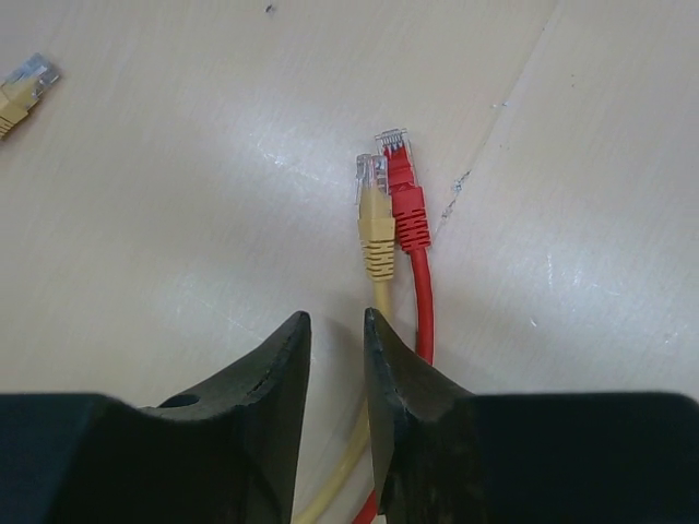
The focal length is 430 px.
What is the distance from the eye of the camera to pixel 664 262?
150 mm

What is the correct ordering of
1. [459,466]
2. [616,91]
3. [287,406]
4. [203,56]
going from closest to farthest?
[459,466] < [287,406] < [616,91] < [203,56]

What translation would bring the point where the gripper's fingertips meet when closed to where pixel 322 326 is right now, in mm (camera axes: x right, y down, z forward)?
(-6, 5, 18)

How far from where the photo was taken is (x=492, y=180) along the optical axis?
15.8 centimetres

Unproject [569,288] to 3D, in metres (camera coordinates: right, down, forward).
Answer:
(0.078, 0.008, 0.154)

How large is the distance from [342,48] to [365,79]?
0.015m

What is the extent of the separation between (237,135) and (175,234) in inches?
1.86

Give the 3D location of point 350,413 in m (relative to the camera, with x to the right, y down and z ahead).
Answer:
(-0.001, 0.057, 0.165)

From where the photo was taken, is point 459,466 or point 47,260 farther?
point 47,260

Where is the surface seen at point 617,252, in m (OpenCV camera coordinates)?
(0.094, -0.004, 0.152)

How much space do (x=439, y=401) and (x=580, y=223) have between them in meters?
0.111

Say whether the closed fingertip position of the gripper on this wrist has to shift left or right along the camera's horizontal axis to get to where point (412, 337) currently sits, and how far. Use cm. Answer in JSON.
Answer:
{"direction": "right", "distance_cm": 2.8}

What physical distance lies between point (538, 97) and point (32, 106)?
0.688 feet

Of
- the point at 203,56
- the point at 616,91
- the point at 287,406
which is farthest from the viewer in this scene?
the point at 203,56

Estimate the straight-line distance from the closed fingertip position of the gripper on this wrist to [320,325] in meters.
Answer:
0.020

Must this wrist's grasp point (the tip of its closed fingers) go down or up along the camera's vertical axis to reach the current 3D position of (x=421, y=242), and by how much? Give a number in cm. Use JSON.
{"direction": "up", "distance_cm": 2.7}

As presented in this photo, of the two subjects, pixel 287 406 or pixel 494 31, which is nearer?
pixel 287 406

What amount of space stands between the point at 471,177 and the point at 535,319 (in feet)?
0.186

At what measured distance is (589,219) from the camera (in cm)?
15.3

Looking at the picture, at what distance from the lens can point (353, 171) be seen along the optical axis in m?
0.165

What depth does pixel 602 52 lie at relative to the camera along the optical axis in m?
0.153

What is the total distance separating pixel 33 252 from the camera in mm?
186

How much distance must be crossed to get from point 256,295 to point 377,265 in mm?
51

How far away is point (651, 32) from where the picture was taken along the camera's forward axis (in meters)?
0.151

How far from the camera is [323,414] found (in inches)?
6.57

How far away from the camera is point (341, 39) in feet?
0.546

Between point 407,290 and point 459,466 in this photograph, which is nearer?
point 459,466
